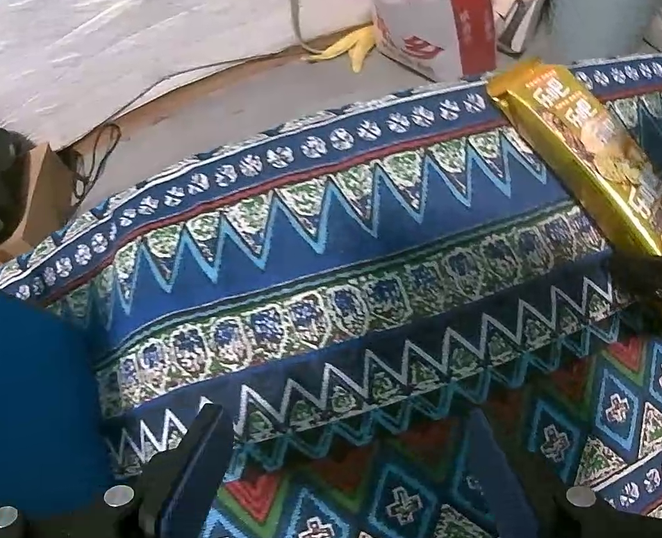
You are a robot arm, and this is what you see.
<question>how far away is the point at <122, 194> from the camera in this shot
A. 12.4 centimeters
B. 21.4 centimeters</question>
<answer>B.</answer>
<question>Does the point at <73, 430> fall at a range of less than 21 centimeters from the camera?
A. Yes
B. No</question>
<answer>A.</answer>
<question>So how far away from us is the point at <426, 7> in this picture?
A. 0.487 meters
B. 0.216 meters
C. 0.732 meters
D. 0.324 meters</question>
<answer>A.</answer>
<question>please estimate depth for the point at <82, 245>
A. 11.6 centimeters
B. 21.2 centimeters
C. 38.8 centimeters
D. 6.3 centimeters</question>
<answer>B.</answer>
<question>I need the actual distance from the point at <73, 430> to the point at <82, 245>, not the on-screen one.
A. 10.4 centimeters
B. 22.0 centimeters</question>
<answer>A.</answer>
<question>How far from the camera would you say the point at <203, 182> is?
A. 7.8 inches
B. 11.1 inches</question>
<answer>A.</answer>
